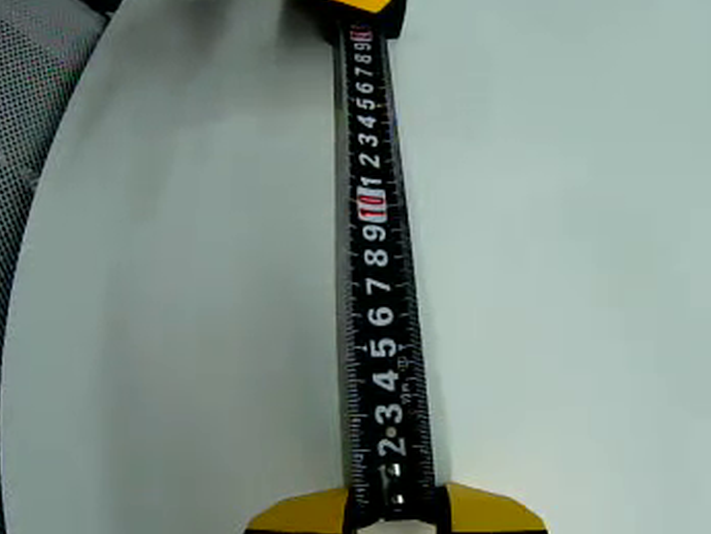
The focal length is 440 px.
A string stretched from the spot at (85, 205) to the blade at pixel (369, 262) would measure 148 mm.
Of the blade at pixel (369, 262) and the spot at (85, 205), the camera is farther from the spot at (85, 205).
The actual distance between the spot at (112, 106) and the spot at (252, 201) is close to 121 mm.
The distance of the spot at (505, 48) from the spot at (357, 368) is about 162 mm.
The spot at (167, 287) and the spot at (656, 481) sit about 193 mm from each other.
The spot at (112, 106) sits 204 mm from the camera.
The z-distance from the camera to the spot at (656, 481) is 110 mm.
